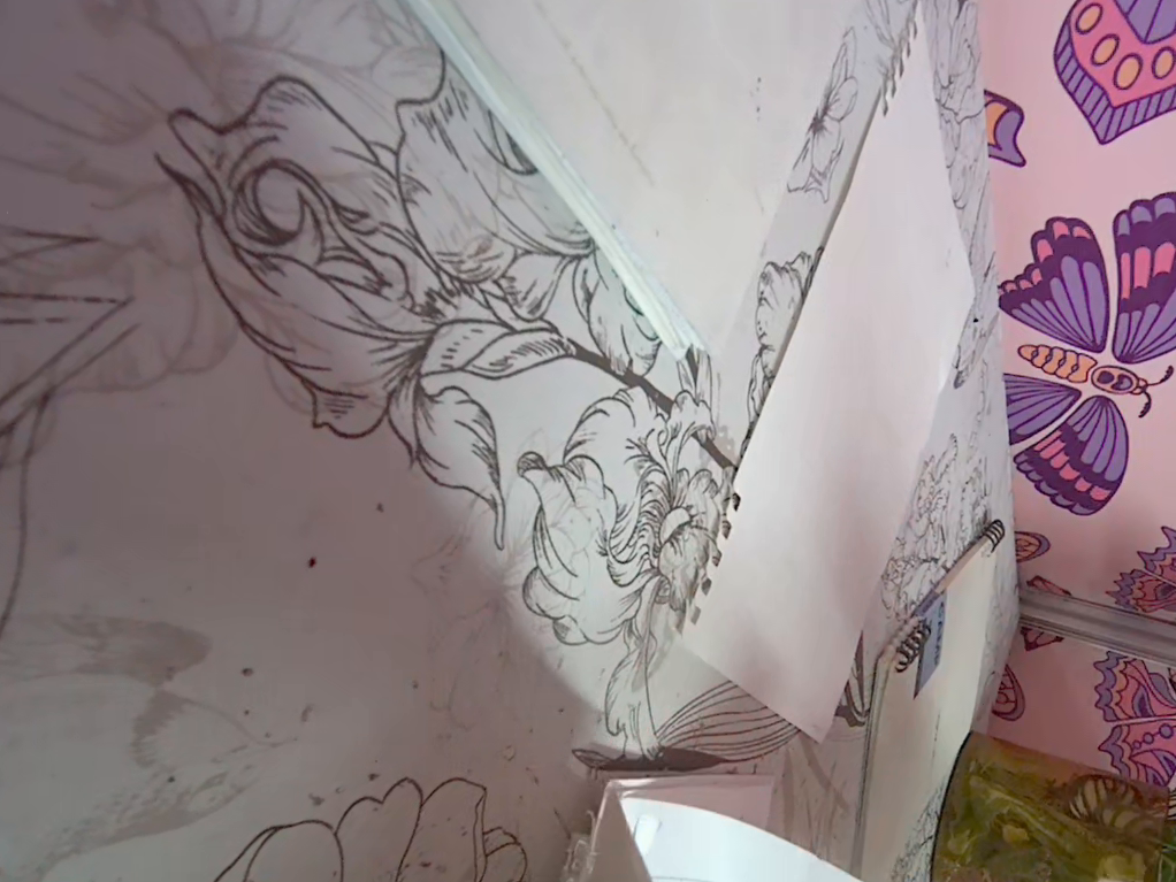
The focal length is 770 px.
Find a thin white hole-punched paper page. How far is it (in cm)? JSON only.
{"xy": [831, 460], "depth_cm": 32.1}
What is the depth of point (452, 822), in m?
0.175
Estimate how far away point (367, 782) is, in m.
0.153
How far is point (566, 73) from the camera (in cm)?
15.5
